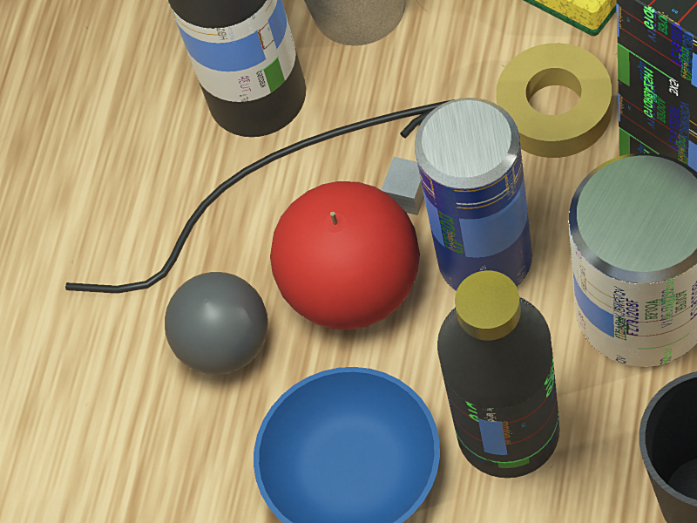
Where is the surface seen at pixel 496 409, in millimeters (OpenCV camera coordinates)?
(72, 72, 937)

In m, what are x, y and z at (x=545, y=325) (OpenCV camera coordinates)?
(0.096, 0.031, 0.932)

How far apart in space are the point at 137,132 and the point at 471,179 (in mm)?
276

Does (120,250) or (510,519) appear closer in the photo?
(510,519)

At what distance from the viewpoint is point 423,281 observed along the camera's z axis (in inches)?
42.54

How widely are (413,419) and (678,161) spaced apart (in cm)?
19.7

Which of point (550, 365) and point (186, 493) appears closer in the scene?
point (550, 365)

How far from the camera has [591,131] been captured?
1.09 meters

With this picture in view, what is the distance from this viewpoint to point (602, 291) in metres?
0.97

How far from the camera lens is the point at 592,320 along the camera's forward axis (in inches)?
39.88

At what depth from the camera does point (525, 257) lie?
1.05m

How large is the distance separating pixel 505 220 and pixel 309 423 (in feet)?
0.52

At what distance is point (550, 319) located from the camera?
1.06m

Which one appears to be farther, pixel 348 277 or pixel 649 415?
pixel 348 277

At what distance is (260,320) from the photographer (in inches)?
40.99

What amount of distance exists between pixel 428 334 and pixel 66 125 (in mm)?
265

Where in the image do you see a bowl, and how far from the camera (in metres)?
[347,450], 1.036 metres

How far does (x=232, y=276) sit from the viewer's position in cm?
104.6

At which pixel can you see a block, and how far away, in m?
(404, 185), 1.087 m
